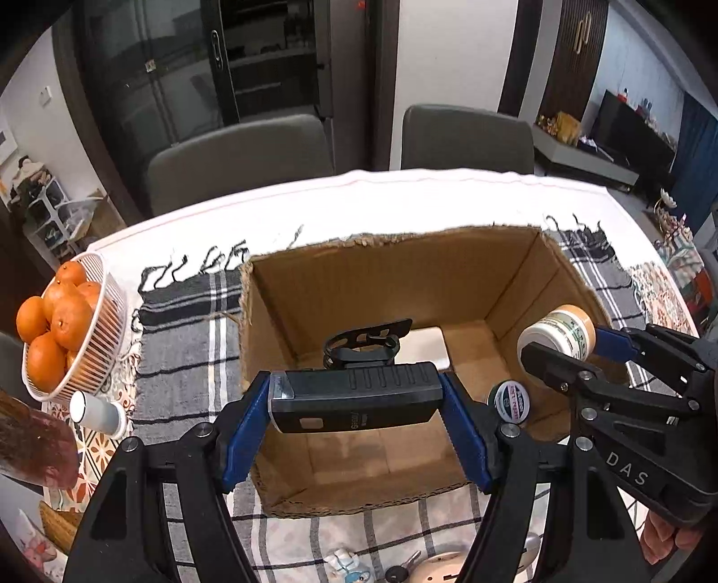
Tell me how far into the scene the open cardboard box at (x=373, y=269) sits, measured from the camera.
[1] 579 millimetres
[2] 398 millimetres
[3] 274 millimetres
[4] 188 millimetres
Answer: 4
does the small round tin at (x=510, y=402) sit further than 100 millimetres away from the lens
[1] No
[2] Yes
Answer: 2
distance camera the black bike light at (x=355, y=397)
[1] 37 millimetres
[2] 22 millimetres
[3] 101 millimetres
[4] 61 millimetres
Answer: 3
What depth does the camera see the white ointment jar at (x=557, y=339) at?
[1] 114 millimetres
[2] 194 millimetres
[3] 68 millimetres
[4] 328 millimetres
Answer: 1
Check which of point (x=537, y=465) and point (x=558, y=161) is farther from the camera.
[1] point (x=558, y=161)
[2] point (x=537, y=465)
Answer: 1
